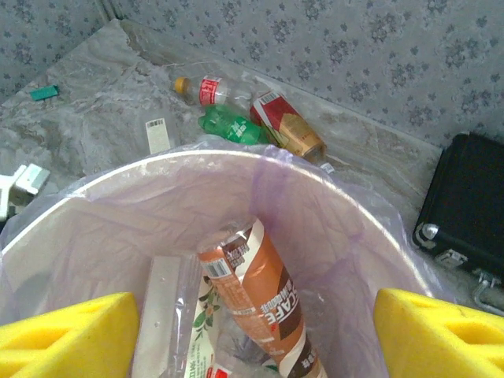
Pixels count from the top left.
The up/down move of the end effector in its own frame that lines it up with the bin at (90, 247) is 6.4 centimetres down.
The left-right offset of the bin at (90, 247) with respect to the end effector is 12.2 centimetres left.
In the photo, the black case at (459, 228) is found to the right of the gripper.
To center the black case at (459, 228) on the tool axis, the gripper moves 27.8 centimetres right and 15.1 centimetres down.
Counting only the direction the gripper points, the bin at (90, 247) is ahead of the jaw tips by 11.8 centimetres.
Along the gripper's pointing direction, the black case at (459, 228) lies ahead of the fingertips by 27.9 centimetres.
